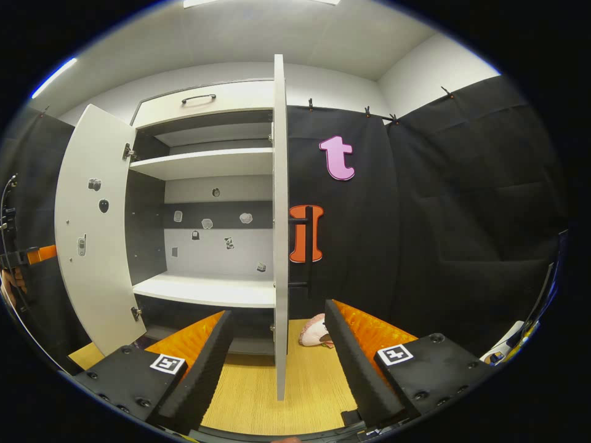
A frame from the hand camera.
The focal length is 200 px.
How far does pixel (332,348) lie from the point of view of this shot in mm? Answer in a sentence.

Pixel (332,348) appears at a camera distance of 276 mm.

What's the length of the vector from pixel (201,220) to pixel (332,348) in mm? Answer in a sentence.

Between pixel (201,220) and pixel (332,348), the distance is 342 mm.

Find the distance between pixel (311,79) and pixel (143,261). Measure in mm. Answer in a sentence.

As the crow flies, pixel (311,79) to pixel (143,261) is 828 mm.

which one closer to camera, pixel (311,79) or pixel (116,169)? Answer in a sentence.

In the depth comparison of pixel (311,79) and pixel (116,169), the closer one is pixel (116,169).

